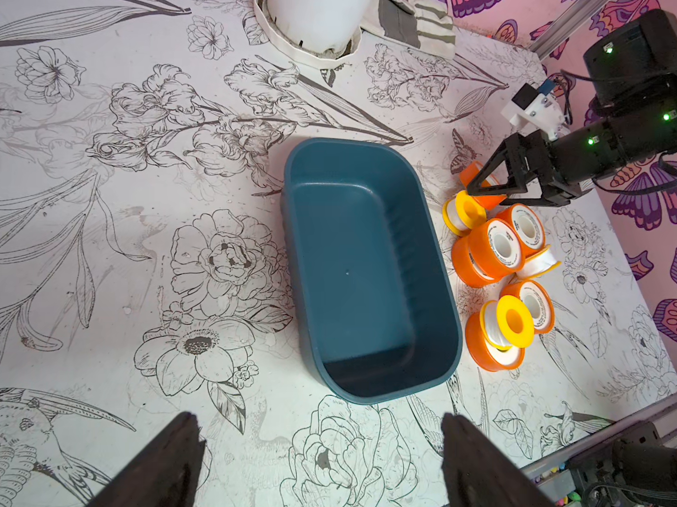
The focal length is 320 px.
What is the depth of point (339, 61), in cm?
45.5
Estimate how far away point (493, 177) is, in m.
0.414
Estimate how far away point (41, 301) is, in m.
0.256
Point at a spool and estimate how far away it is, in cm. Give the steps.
Position in the image: (528, 290)
Edges: (515, 283), (553, 325)
Apparent span = sqrt((553 - 515)^2 + (325 - 283)^2) = 57 px
Physical span: about 7.3 cm
Distance = focal length * physical span / apparent span = 320 * 7.3 / 57 = 41.0 cm
